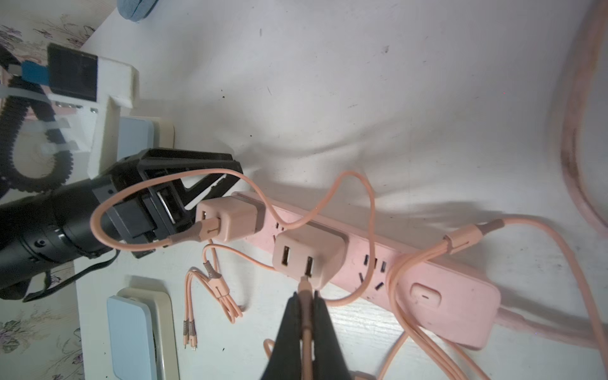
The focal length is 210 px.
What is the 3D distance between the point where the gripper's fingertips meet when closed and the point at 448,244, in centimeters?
10.5

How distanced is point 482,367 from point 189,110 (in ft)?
1.289

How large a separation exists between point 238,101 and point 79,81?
0.133 meters

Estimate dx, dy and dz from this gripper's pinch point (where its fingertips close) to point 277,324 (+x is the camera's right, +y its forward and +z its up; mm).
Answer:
(-33, 144, -92)

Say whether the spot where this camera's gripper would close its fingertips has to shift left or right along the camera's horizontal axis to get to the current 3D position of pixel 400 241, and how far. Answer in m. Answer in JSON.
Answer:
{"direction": "right", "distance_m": 0.078}

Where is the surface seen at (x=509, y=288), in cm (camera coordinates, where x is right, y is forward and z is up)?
(14.0, 14.7, -6.5)

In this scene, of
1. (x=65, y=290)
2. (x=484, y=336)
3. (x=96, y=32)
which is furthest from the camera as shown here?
(x=65, y=290)

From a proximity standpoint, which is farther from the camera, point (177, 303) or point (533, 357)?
point (177, 303)

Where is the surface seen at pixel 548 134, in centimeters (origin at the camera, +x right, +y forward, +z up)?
(15.5, 13.5, 3.2)

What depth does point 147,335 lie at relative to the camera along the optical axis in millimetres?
300

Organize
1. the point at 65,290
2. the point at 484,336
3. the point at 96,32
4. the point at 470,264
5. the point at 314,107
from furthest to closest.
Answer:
1. the point at 65,290
2. the point at 96,32
3. the point at 314,107
4. the point at 470,264
5. the point at 484,336

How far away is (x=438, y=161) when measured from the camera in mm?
163

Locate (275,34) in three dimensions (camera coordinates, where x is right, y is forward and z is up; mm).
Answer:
(-33, 227, 153)

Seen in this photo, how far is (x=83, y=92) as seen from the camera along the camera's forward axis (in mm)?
152

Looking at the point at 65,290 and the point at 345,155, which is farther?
the point at 65,290

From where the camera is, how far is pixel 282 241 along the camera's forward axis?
15.0cm

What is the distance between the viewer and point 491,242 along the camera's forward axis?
0.150 metres

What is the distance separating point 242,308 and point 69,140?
22.5 centimetres

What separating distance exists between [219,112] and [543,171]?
0.304 m

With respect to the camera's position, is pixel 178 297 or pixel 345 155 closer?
pixel 345 155

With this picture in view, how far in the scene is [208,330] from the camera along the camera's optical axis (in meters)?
0.294

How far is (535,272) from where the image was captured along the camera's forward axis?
0.461ft

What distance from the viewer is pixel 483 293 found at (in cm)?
13.2

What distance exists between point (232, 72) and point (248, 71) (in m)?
0.025

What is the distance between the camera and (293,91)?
219mm

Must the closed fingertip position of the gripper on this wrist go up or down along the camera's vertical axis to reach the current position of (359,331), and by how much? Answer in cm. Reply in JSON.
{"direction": "down", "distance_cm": 7.2}

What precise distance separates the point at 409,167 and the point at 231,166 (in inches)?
6.32
